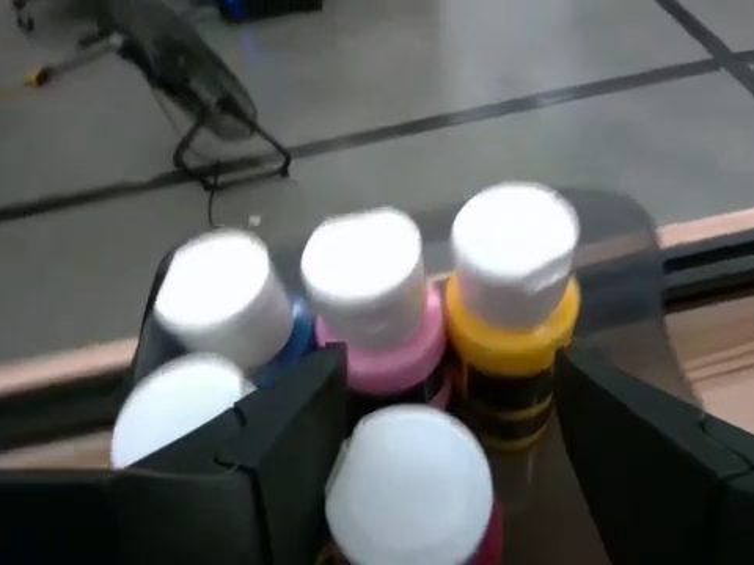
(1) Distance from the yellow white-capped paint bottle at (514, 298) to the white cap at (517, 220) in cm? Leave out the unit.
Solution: 1.7
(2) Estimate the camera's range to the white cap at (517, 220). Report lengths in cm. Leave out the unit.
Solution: 10.9
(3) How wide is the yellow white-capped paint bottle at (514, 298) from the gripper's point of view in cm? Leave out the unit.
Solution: 3.0
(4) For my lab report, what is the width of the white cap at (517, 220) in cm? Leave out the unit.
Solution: 2.5
